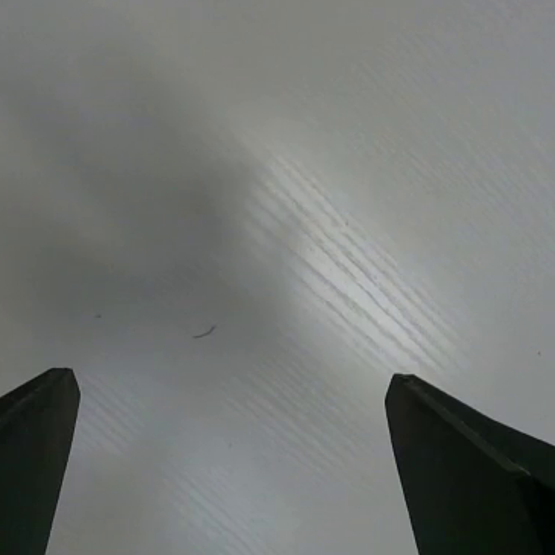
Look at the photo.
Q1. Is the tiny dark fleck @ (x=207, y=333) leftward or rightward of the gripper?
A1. left

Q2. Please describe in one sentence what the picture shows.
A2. The picture shows two dark gripper fingers above a pale, finely grained surface that bears a soft shadow, a bright sheen and a few tiny dark marks.

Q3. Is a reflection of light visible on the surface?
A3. Yes, a bright reflection is visible on the surface.

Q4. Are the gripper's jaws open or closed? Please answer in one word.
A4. Open

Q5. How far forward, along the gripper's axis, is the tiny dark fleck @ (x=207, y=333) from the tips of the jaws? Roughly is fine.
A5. about 95 mm

